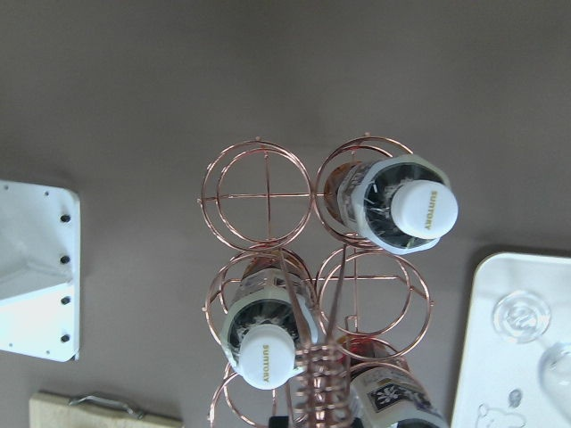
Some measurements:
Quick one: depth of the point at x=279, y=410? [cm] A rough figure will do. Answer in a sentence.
I'd say 60 centimetres.
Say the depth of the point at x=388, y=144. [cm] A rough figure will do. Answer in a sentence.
The point at x=388, y=144 sits about 50 centimetres away.
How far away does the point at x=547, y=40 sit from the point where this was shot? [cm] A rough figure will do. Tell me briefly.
Roughly 46 centimetres.
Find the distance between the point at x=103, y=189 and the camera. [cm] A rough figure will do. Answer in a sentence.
The point at x=103, y=189 sits about 56 centimetres away.
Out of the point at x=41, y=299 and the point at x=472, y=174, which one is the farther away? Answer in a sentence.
That would be the point at x=41, y=299.
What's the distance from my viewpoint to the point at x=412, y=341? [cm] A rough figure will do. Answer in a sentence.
I'd estimate 55 centimetres.
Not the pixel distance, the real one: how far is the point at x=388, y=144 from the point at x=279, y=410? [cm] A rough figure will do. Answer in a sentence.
My estimate is 40 centimetres.
